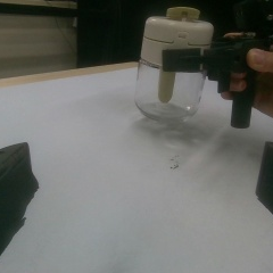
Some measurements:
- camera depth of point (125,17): 130.5 centimeters.
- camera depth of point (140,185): 23.9 centimeters.
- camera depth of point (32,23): 148.1 centimeters.
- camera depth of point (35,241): 16.9 centimeters.
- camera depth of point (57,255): 16.3 centimeters.
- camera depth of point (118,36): 138.4 centimeters.
